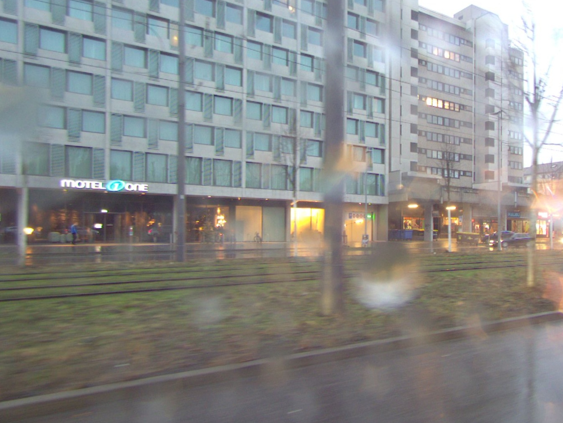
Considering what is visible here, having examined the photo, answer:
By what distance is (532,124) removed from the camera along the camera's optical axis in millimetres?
8328

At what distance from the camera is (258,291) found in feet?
26.3

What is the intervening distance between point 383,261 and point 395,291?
5.88 metres

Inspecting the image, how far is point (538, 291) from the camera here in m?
7.59

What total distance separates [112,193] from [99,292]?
3106 centimetres

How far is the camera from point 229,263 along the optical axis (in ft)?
43.1

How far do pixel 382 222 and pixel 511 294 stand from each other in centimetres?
4073

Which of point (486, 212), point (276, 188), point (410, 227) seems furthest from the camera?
point (410, 227)

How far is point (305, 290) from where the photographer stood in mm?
8118

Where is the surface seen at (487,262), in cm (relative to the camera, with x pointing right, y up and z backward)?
(711, -169, -1358)

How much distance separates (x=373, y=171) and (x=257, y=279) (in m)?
39.7

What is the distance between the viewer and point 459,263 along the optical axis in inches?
516

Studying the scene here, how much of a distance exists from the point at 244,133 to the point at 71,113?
14.1 meters

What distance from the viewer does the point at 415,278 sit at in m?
9.50

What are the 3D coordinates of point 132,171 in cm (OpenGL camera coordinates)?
(-1224, 313, -3532)

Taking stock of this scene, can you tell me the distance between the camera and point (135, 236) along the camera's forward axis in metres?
37.4

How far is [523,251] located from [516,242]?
221mm

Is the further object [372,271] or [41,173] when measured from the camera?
[41,173]

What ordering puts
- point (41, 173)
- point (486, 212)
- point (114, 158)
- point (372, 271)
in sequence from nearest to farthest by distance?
point (372, 271), point (41, 173), point (114, 158), point (486, 212)

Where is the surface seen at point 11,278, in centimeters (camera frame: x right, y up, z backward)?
(-604, -145, -980)

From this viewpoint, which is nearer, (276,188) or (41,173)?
(41,173)

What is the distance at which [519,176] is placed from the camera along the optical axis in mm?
8402

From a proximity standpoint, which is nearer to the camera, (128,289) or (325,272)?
(325,272)
